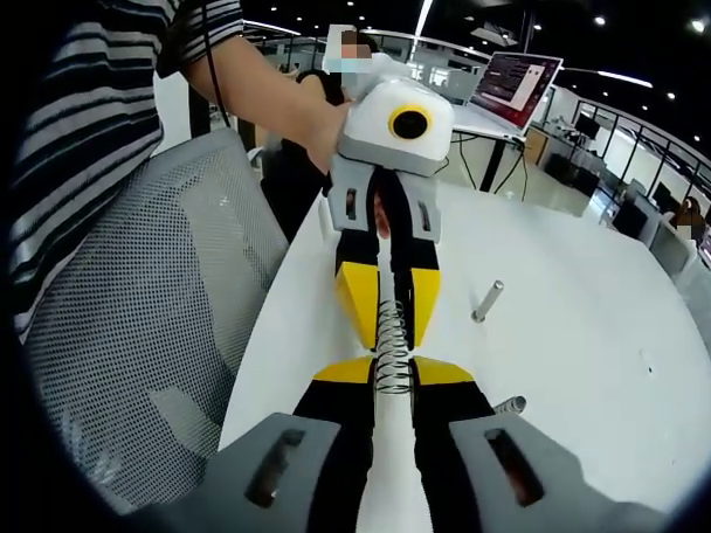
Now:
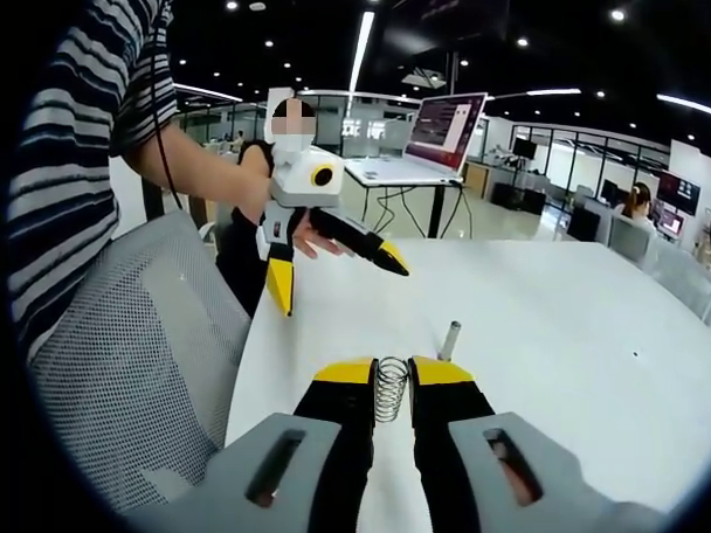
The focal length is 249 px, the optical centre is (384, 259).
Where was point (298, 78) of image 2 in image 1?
[361, 17]
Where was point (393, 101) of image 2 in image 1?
[460, 51]
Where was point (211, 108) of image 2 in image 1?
[266, 40]
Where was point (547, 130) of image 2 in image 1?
[612, 114]
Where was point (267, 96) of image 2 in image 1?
[327, 31]
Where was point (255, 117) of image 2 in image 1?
[313, 51]
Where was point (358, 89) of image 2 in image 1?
[424, 34]
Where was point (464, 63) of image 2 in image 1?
[538, 27]
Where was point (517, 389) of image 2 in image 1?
[540, 368]
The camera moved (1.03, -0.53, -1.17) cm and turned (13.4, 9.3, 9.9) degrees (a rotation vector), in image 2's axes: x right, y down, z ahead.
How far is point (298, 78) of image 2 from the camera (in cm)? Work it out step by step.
Match in image 1: (361, 17)
Lens distortion: too large to triangulate
Depth ≈ 433.7 cm
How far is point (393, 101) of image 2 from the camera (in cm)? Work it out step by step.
Match in image 1: (460, 51)
Lens distortion: too large to triangulate
Depth ≈ 481.6 cm
